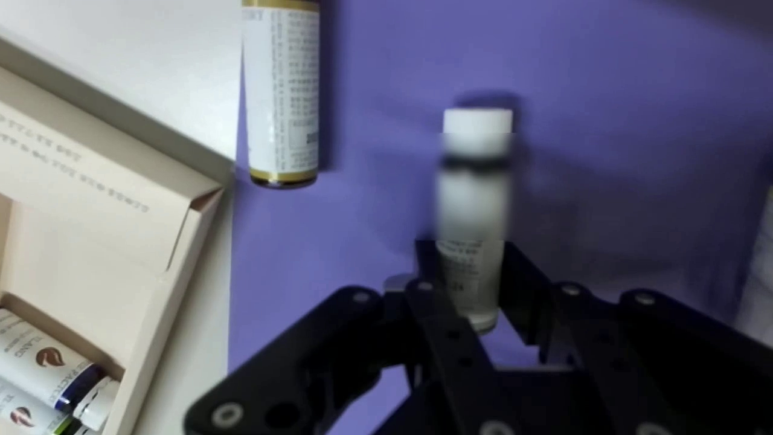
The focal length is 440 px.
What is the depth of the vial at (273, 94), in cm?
13.9
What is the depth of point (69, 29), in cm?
16.2
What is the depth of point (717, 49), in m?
0.139
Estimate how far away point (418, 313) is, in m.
0.110
